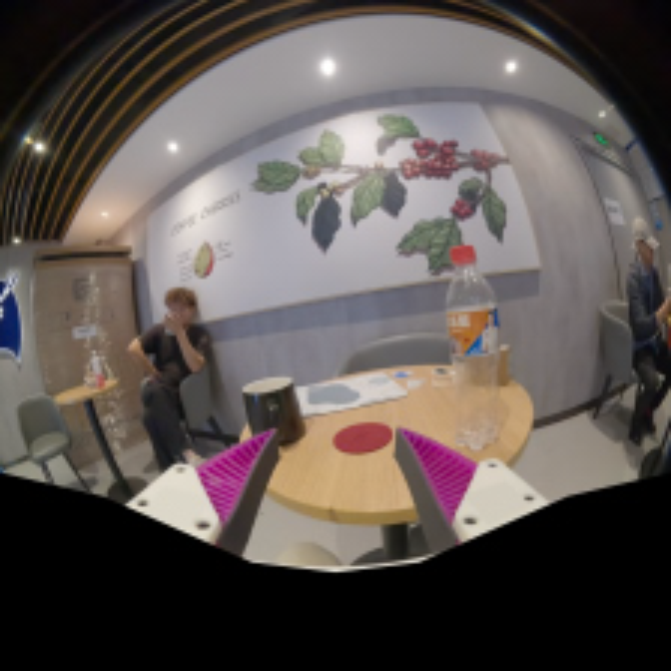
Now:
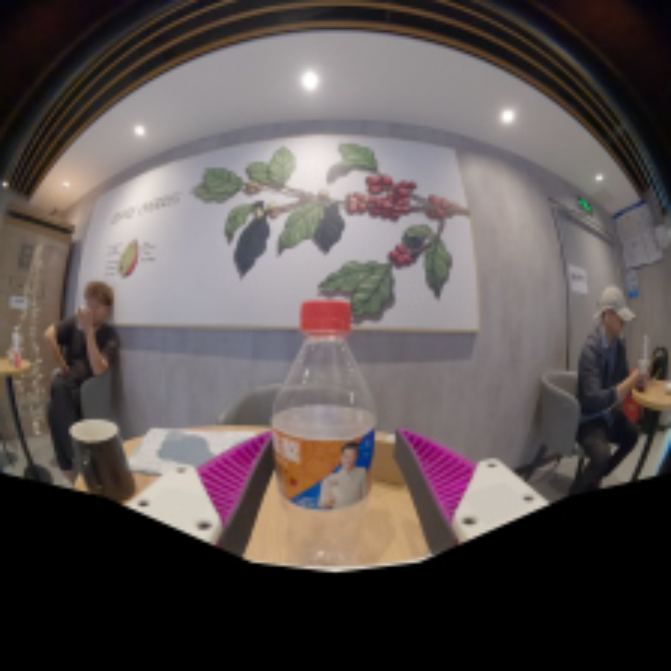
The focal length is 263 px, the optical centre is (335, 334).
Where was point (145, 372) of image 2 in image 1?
[244, 357]
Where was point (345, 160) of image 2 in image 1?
[388, 131]
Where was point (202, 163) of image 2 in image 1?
[251, 160]
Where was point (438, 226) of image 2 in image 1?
[486, 176]
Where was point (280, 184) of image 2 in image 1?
[336, 163]
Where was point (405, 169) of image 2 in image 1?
[443, 129]
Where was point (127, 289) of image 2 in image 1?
[209, 287]
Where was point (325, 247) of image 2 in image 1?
[393, 212]
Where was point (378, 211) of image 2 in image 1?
[431, 171]
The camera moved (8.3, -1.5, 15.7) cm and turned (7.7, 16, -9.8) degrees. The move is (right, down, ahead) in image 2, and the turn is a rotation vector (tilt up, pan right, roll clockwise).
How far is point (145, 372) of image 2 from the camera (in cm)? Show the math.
In image 1: (244, 357)
Lens distortion: too large to triangulate
Depth: about 136.9 cm
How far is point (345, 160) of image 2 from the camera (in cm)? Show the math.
In image 1: (388, 131)
Lens distortion: too large to triangulate
Depth: about 125.8 cm
